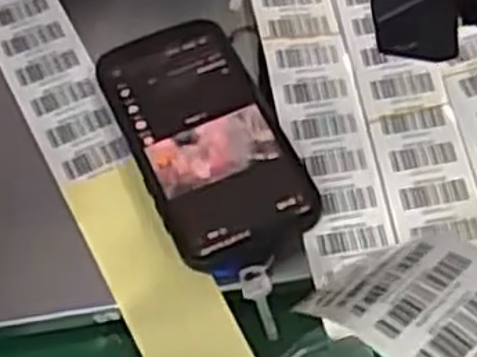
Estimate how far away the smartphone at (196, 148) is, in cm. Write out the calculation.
Opposite edges: (146, 35), (268, 264)
Real span across the view ≈ 14.9 cm
Span in the image = √((268 − 146)² + (264 − 35)²) = 259 px
Focal length ≈ 900 px
Distance = focal length × real span ÷ span in the image = 900 × 14.9 ÷ 259 = 51.8 cm
